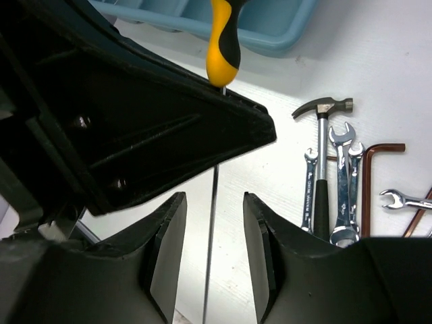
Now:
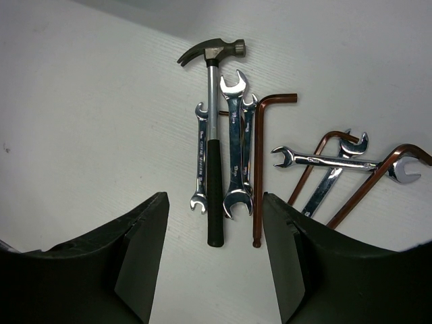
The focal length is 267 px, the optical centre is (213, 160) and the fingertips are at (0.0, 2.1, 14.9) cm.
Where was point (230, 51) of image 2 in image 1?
[340, 107]
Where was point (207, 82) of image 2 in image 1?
[317, 132]
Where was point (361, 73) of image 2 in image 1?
out of view
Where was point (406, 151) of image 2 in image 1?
out of view
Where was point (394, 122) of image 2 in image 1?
out of view
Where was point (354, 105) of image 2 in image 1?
out of view
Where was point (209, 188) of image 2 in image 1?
[316, 223]
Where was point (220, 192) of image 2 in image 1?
[327, 228]
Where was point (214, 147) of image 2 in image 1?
[323, 187]
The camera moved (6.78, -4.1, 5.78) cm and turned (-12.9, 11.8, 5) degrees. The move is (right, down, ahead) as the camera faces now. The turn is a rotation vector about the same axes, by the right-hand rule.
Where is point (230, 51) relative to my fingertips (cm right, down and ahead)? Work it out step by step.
Same point in image 1: (340, 107)
Lens distortion: small
With the camera's turn undone = (340, 107) rotated by (12.9, -11.8, -5) degrees = (277, 38)
Disparity in x = 277 - 230 = 47 px
Pixels from centre = 277 - 213 = 64 px
Depth = (focal length * move right - pixels from centre * move ahead) / disparity = (267 * 6.78 - 64 * 5.78) / 47 = (1810.26 - 369.92) / 47 = 1440.34 / 47 = 30.6 cm
Right of the camera = (x - centre x) * depth / focal length = (230 - 213) * 30.6 / 267 = 1.9 cm
Down from the camera = (y - centre y) * depth / focal length = (51 - 160) * 30.6 / 267 = -12.5 cm
From the fingertips = (right, down, depth) - fingertips = (1.9, -12.5, 30.6) - (0.0, 2.1, 14.9) = (1.9, -14.6, 15.7) cm
Between the fingers? no
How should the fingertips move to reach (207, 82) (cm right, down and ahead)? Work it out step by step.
Same point in image 1: (317, 132)
Lens distortion: small
With the camera's turn undone = (317, 132) rotated by (12.9, -11.8, -5) degrees = (256, 65)
Disparity in x = 256 - 207 = 49 px
Pixels from centre = 256 - 213 = 43 px
Depth = (focal length * move right - pixels from centre * move ahead) / disparity = (267 * 6.78 - 43 * 5.78) / 49 = (1810.26 - 248.54) / 49 = 1561.72 / 49 = 31.9 cm
Right of the camera = (x - centre x) * depth / focal length = (207 - 213) * 31.9 / 267 = -0.7 cm
Down from the camera = (y - centre y) * depth / focal length = (82 - 160) * 31.9 / 267 = -9.3 cm
From the fingertips = (right, down, depth) - fingertips = (-0.7, -9.3, 31.9) - (0.0, 2.1, 14.9) = (-0.7, -11.4, 17.0) cm
Between the fingers? no
